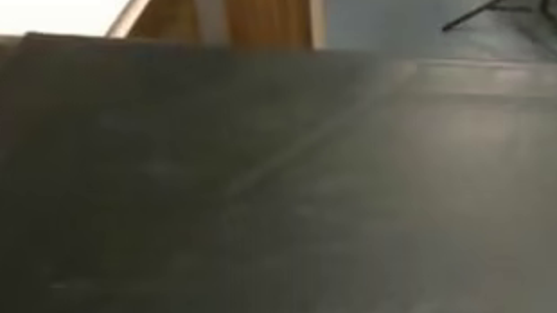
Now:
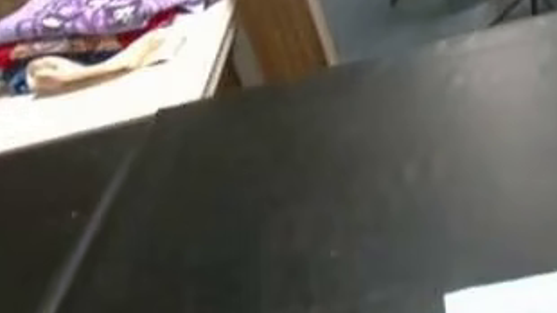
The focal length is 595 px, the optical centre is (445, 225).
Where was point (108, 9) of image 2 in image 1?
out of view
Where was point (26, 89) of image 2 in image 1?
out of view
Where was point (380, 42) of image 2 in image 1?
out of view
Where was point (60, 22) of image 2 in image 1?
out of view
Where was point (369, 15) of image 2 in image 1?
out of view
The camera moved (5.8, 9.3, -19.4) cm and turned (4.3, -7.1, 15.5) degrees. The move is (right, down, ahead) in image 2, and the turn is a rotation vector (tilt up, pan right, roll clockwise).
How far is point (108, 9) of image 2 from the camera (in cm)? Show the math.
Same point in image 1: out of view, so can't triangulate
Estimated depth ≈ 71.4 cm
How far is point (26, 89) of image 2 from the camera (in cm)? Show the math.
Same point in image 1: out of view, so can't triangulate
Estimated depth ≈ 73.4 cm
